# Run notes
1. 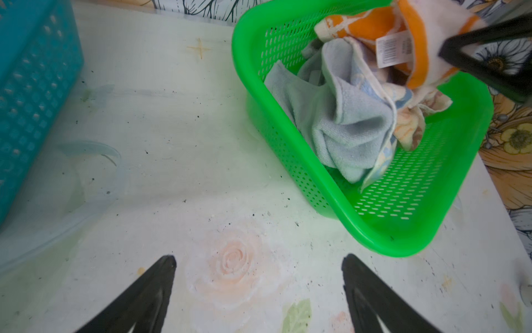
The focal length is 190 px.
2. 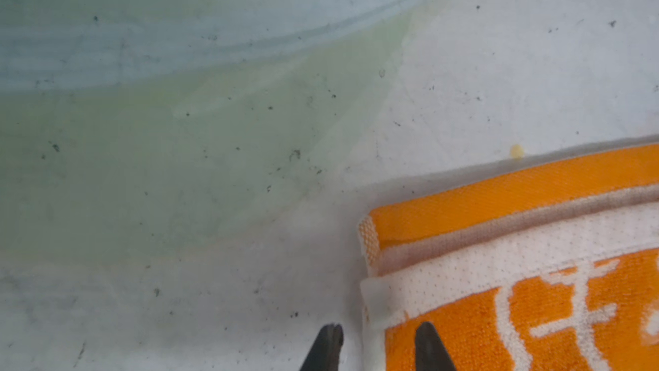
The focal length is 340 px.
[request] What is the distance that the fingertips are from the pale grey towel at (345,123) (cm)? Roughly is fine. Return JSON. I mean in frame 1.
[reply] {"answer_cm": 15}
